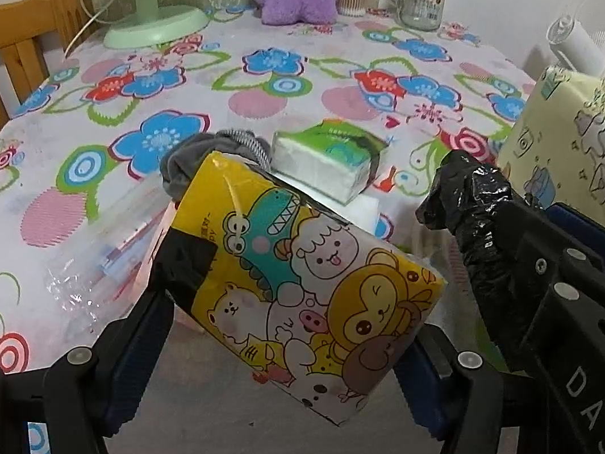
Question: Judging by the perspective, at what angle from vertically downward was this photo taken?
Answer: 41°

